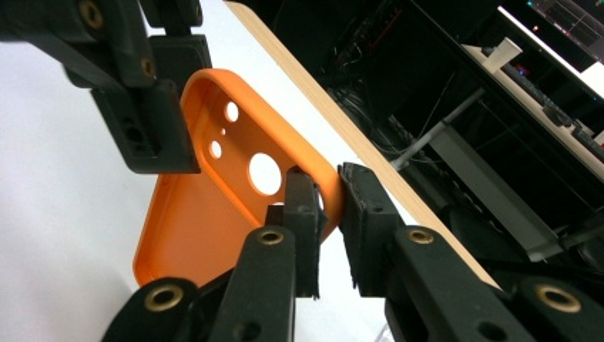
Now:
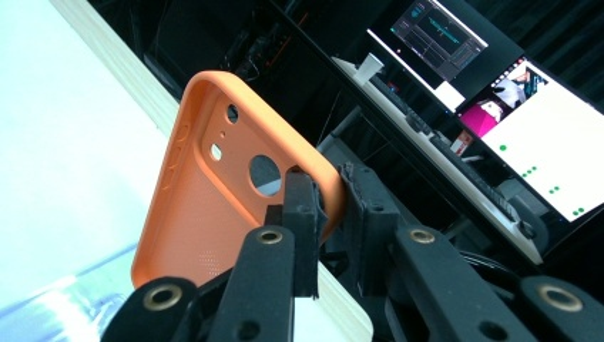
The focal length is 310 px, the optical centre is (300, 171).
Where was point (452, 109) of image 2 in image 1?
[602, 95]
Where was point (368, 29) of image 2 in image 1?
[499, 6]
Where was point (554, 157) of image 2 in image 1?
out of view
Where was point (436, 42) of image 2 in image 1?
[590, 14]
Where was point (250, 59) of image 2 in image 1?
[354, 41]
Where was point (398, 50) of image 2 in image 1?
[534, 27]
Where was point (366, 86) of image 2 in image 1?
[497, 73]
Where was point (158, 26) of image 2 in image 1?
[275, 17]
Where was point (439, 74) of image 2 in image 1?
[590, 54]
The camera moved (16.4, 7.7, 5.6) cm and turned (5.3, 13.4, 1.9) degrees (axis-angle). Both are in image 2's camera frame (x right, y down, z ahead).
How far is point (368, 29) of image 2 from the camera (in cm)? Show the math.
Same point in image 1: (499, 6)
Lens distortion: small
With the camera's turn undone = (499, 6) rotated by (-5.3, -13.4, -1.9) degrees = (399, 52)
Parallax in x = 399 − 368 = 31 px
Pixels from centre = 399 − 300 = 99 px
Depth = (focal length × move right − pixels from centre × move ahead) / parallax = (310 × 16.4 − 99 × 5.6) / 31 = (5084 − 554.4) / 31 = 4529.6 / 31 = 146.1 cm
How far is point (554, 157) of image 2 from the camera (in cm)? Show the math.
Same point in image 1: out of view, so can't triangulate
Depth ≈ 119.9 cm
